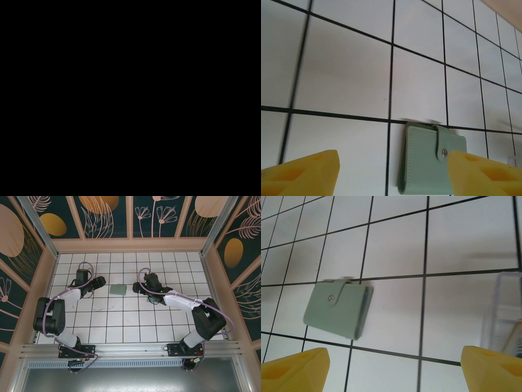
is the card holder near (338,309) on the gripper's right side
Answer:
no
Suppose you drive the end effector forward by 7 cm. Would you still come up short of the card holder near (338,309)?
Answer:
yes
